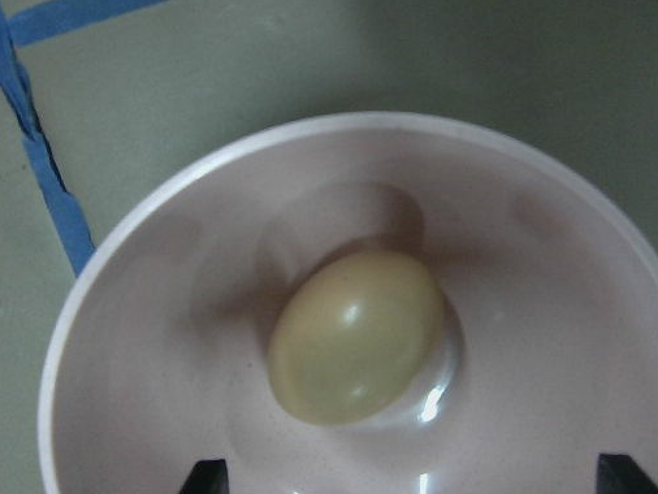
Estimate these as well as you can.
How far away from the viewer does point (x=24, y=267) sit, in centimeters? 20.1 centimeters
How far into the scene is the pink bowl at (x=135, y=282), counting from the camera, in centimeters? 14.6 centimeters
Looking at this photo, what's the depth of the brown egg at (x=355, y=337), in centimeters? 16.3 centimeters
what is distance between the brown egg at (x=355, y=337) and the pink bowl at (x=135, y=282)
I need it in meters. 0.058 meters
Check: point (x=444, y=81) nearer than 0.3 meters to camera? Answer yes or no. yes
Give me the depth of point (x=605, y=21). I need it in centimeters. 18.2 centimeters
